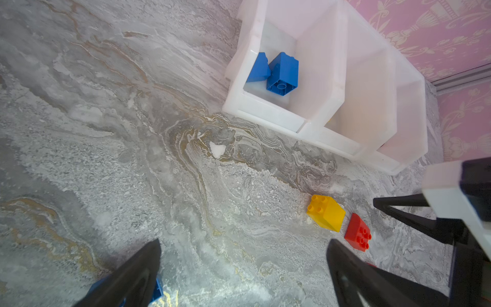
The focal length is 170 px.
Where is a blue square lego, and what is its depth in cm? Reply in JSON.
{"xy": [282, 83], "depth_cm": 23.9}
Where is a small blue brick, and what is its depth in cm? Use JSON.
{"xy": [259, 74], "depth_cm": 23.2}
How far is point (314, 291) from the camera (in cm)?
25.7
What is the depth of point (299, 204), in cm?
26.4
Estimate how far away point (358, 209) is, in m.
0.326
